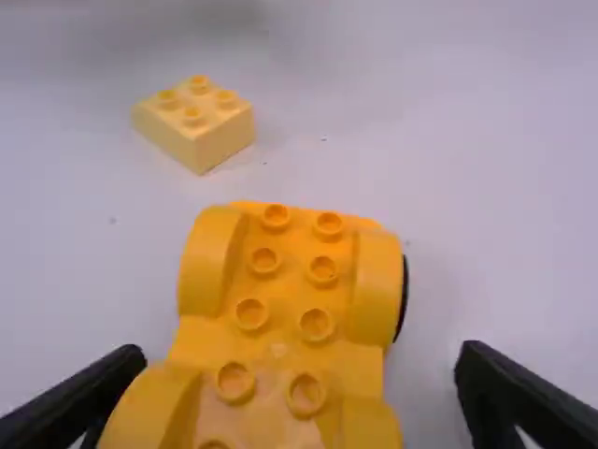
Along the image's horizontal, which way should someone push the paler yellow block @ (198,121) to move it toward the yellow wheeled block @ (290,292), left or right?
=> Right.
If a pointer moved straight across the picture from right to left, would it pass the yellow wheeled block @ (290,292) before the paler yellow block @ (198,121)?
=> Yes.
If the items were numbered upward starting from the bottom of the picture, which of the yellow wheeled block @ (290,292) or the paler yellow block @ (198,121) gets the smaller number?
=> The yellow wheeled block.
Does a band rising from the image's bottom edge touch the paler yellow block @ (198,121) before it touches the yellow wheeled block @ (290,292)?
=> No.
